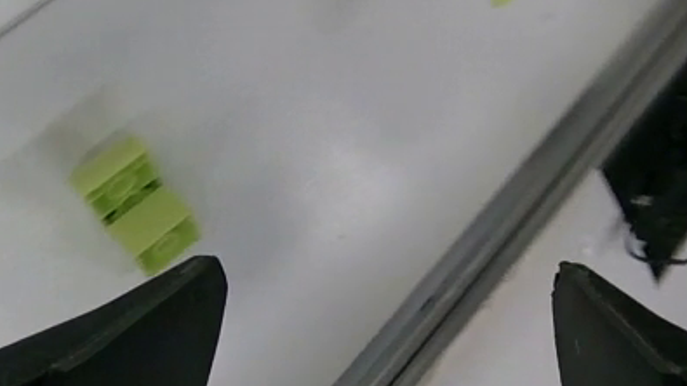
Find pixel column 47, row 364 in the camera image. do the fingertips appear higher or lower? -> The fingertips are higher in the camera image.
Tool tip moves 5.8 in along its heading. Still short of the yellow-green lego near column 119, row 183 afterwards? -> no
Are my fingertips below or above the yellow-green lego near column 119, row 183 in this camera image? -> In the camera image, the fingertips are below the yellow-green lego near column 119, row 183.
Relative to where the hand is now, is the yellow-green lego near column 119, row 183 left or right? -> Left, I think.
